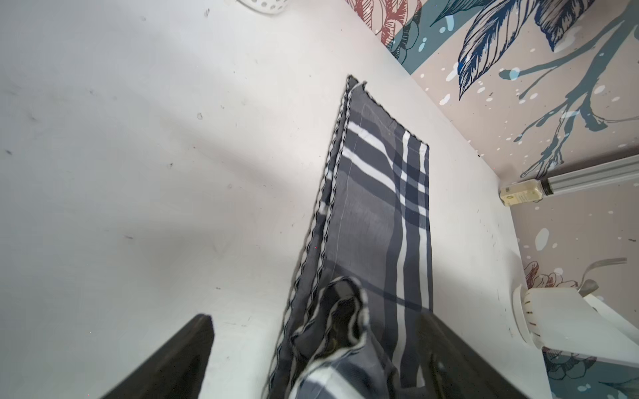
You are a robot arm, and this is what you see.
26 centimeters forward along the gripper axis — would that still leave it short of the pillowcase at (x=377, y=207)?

No.

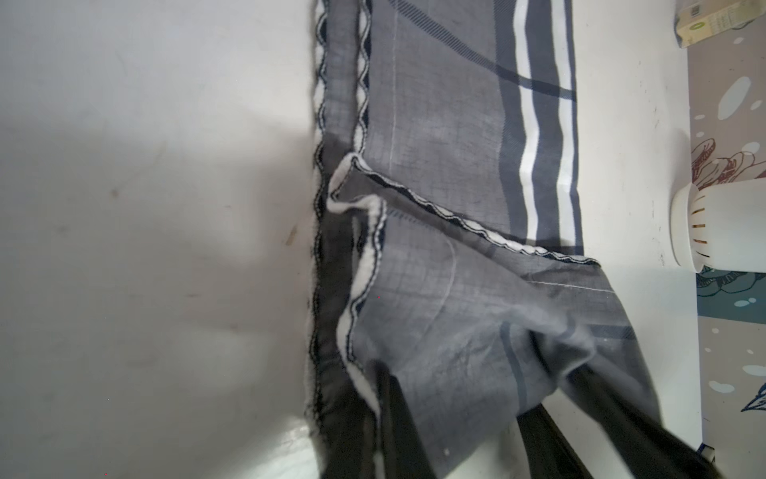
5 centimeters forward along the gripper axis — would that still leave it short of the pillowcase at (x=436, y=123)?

Yes.

